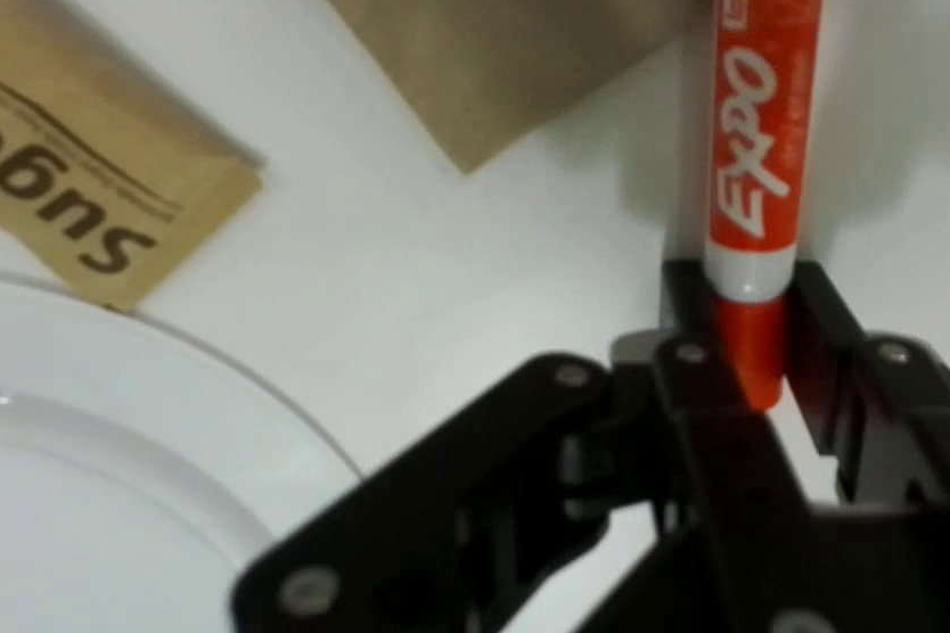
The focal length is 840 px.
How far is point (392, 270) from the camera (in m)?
0.17
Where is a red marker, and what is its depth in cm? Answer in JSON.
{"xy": [746, 236], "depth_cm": 14.7}
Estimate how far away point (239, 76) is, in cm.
14.8
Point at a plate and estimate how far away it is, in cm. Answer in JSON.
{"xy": [83, 466], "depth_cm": 17.9}
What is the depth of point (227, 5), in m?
0.14
